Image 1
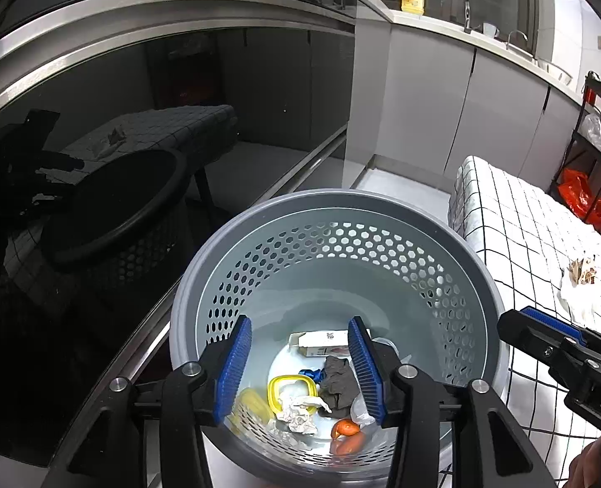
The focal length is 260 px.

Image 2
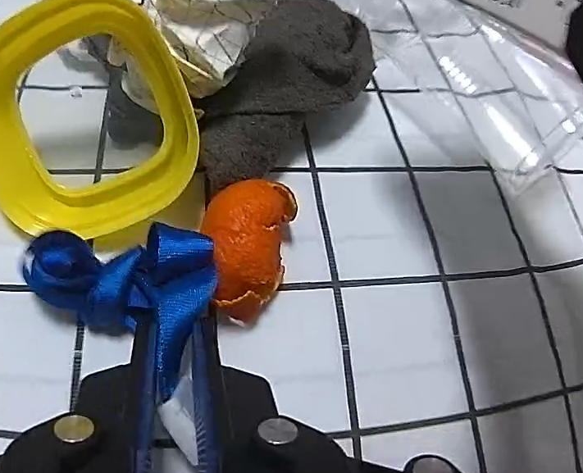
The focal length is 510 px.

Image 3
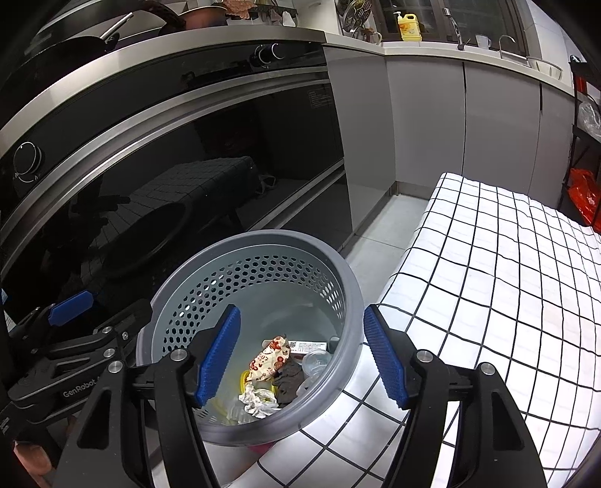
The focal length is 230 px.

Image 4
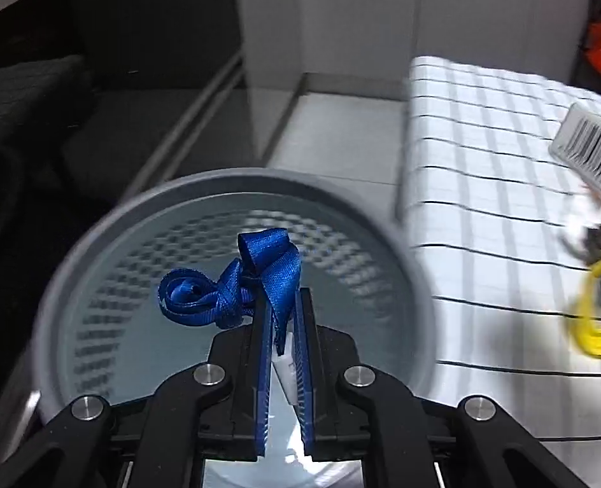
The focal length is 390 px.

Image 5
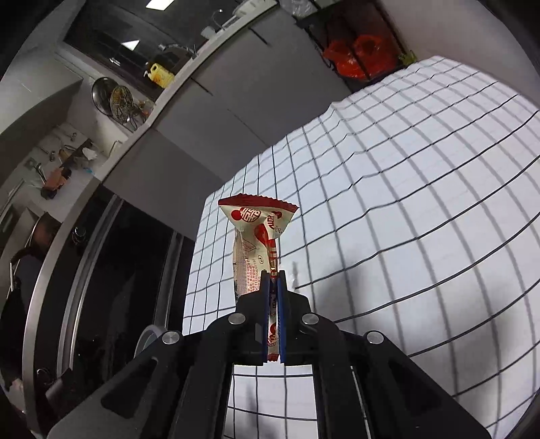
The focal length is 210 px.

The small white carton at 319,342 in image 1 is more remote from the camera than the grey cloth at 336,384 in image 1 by 0.047 meters.
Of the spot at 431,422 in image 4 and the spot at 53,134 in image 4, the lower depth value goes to the spot at 431,422 in image 4.
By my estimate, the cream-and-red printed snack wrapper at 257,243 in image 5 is 0.128 meters from the camera.
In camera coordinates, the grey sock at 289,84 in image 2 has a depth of 0.166 meters.
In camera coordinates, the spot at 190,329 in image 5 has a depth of 0.311 meters.
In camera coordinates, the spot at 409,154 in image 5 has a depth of 0.193 meters.
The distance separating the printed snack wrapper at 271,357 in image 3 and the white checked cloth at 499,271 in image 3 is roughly 0.373 meters.
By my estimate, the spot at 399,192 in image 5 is 0.185 meters from the camera.
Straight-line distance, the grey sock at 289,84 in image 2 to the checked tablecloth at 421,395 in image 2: 0.109 meters.
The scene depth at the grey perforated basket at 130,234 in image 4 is 0.300 meters.
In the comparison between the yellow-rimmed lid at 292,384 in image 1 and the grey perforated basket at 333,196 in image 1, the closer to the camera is the grey perforated basket.
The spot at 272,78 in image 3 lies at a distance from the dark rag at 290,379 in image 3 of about 0.581 meters.
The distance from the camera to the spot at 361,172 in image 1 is 1.023 meters.
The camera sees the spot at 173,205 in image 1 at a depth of 0.231 meters.
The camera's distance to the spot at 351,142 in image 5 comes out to 0.265 meters.
